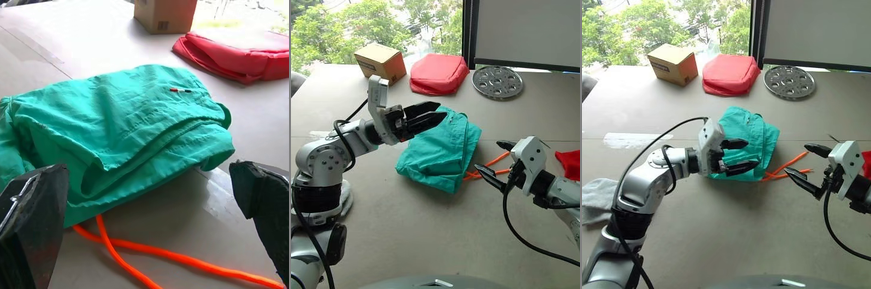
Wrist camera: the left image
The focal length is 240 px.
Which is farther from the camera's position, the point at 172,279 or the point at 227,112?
the point at 227,112

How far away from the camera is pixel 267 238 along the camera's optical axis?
8.1 centimetres

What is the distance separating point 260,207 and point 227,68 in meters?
0.388

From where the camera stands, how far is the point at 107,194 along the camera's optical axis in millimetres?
192

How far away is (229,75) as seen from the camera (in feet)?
1.388

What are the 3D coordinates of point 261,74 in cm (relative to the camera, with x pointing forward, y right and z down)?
(43.0, 20.7, -12.4)

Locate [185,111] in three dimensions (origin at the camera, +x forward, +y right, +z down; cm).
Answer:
(24.2, 4.1, -3.3)

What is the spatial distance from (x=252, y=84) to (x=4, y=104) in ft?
1.269

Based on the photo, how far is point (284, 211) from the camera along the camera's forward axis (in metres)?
0.072

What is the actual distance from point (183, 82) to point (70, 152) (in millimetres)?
172

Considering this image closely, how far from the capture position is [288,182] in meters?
0.073

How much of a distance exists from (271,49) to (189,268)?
1.418ft

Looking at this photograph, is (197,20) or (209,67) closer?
(209,67)

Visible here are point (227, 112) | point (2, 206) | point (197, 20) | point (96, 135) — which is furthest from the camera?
point (197, 20)

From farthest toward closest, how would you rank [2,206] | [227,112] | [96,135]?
[227,112] → [96,135] → [2,206]

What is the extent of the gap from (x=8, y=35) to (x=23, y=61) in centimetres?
13.2

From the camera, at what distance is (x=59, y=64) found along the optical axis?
0.397 m

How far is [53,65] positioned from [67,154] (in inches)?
9.95

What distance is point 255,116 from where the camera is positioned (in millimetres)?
338

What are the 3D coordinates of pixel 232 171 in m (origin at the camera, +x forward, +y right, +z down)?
(0.102, 0.037, 0.012)

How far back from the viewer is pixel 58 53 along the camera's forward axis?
1.400 ft

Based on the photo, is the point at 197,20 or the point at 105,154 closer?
the point at 105,154

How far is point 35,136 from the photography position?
213mm
